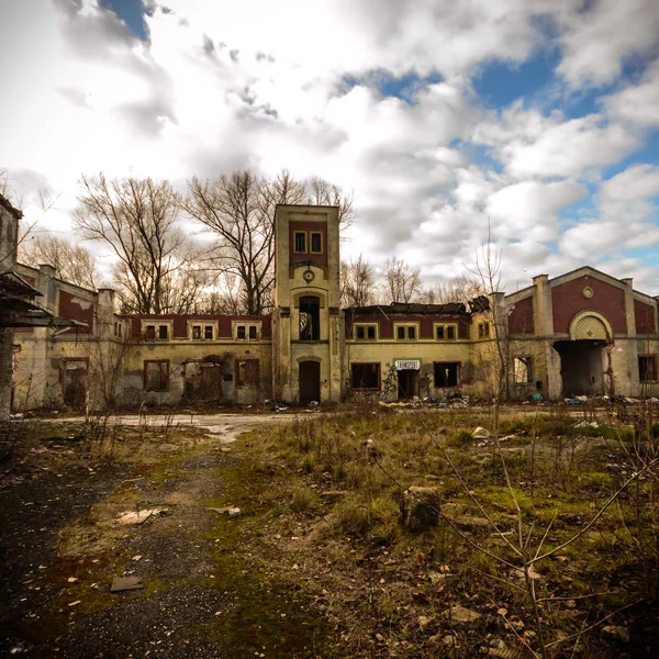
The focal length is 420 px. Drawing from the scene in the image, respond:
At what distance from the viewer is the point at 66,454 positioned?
30.9 feet

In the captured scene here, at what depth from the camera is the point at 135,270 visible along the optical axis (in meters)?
33.4

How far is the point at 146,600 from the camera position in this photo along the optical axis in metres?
3.85

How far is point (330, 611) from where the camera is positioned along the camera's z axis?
3695 millimetres

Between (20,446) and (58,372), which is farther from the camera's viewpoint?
(58,372)

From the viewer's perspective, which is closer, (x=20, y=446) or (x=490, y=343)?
(x=20, y=446)

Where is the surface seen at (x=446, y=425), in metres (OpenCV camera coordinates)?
(3.62, 2.97, 12.95)

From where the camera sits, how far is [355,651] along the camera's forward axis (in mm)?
3162

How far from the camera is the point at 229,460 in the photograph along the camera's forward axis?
9.76 m

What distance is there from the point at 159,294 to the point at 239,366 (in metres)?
11.7

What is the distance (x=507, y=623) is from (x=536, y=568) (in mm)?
1230

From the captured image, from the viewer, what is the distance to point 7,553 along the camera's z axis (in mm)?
4723

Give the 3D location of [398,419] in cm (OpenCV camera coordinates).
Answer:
(240, 314, 1466)

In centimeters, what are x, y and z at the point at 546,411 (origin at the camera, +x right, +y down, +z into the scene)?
(892, 336, 1720)

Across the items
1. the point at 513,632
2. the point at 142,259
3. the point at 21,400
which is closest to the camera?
the point at 513,632

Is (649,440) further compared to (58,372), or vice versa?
(58,372)

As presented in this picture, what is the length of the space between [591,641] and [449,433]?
28.6 feet

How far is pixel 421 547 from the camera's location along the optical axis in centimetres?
466

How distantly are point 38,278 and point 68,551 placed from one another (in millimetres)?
23394

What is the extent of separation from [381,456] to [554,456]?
3455 millimetres

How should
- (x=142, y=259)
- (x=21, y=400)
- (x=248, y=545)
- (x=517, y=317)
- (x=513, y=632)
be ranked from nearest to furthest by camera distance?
(x=513, y=632) < (x=248, y=545) < (x=21, y=400) < (x=517, y=317) < (x=142, y=259)

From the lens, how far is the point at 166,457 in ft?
32.5

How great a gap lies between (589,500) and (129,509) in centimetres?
666
